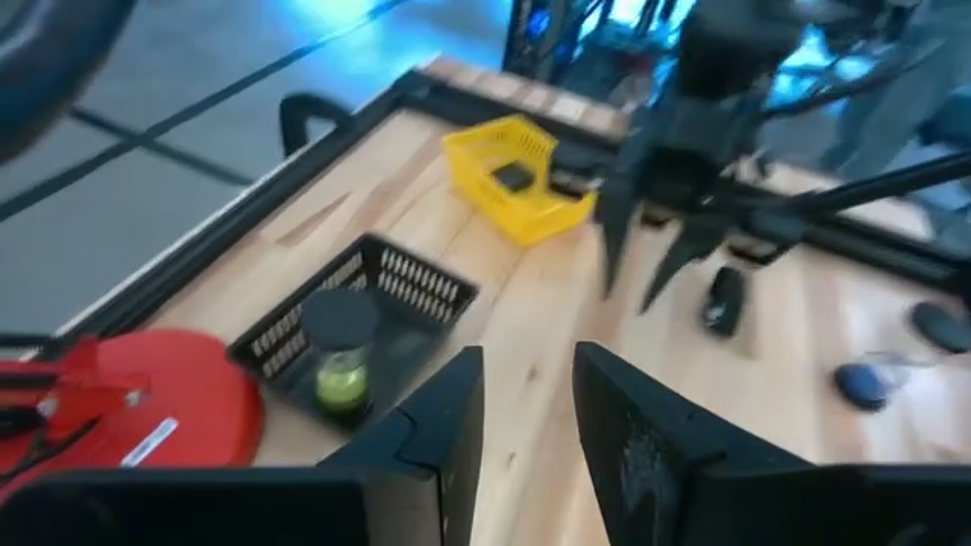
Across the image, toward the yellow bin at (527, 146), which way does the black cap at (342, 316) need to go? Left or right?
right
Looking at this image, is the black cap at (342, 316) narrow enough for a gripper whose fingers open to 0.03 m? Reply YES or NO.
NO
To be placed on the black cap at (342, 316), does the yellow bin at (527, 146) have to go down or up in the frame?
down
